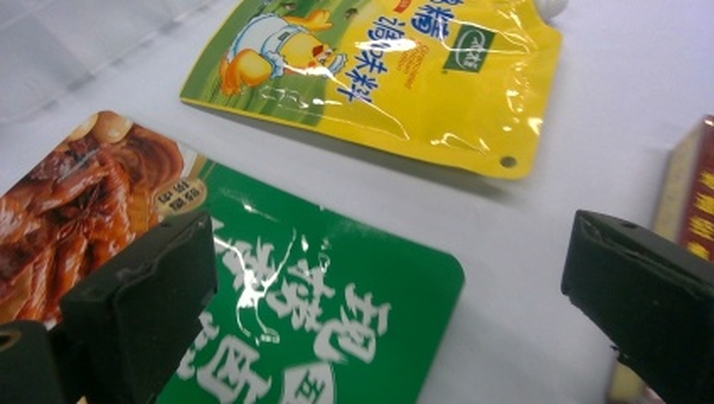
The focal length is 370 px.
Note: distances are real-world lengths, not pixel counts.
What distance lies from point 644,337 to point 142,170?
20.6 centimetres

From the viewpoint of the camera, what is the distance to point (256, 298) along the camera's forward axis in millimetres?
144

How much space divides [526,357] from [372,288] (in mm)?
60

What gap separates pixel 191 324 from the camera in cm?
7.9

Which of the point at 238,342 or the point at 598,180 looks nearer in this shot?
the point at 238,342

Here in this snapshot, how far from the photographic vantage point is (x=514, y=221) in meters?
0.16

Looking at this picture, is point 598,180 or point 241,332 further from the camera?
point 598,180

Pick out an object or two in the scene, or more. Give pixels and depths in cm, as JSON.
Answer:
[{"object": "yellow pouch", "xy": [396, 68], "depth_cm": 19.4}, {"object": "red box", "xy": [691, 202], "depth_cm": 13.0}]

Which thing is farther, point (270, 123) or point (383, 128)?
point (270, 123)

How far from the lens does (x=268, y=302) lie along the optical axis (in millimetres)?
143

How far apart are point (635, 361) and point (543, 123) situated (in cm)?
13.7

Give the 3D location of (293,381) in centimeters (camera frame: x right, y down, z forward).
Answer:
(-2.2, 6.3, 12.8)

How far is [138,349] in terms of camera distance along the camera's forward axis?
2.47 inches

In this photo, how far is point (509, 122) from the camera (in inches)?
6.70

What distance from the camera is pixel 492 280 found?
0.15 metres

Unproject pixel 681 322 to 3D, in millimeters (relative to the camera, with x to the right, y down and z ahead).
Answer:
(56, 21, 62)

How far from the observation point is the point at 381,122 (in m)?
0.18

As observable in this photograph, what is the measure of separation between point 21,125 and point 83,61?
2.17 inches
